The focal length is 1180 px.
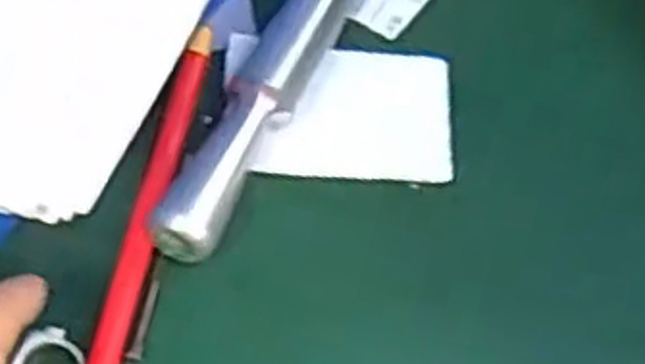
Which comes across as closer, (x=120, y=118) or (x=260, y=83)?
(x=120, y=118)

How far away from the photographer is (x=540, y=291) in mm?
379

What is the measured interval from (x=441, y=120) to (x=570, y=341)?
8.7 cm

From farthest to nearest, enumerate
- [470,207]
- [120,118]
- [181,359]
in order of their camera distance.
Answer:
1. [470,207]
2. [181,359]
3. [120,118]

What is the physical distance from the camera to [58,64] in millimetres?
298

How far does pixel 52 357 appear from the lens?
0.354 metres

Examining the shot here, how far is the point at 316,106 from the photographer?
15.71 inches

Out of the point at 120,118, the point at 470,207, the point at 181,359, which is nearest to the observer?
the point at 120,118

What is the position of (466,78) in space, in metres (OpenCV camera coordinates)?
(0.051, -0.036, 0.418)

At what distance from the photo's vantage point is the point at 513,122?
1.351ft

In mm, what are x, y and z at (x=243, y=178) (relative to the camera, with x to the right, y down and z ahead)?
(-25, -1, 378)

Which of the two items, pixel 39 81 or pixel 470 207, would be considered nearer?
pixel 39 81

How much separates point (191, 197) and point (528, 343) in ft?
0.374

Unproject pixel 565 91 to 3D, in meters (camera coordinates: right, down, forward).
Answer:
(0.086, -0.032, 0.422)

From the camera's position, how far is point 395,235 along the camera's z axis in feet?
1.263

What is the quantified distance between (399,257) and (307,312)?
0.118 ft

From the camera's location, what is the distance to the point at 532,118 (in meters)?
0.414

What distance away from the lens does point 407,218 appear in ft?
1.271

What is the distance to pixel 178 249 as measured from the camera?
0.358 meters

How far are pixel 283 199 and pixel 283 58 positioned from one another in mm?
48

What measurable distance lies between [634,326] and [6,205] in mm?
203

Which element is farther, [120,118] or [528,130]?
[528,130]

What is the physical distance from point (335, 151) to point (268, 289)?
0.053m
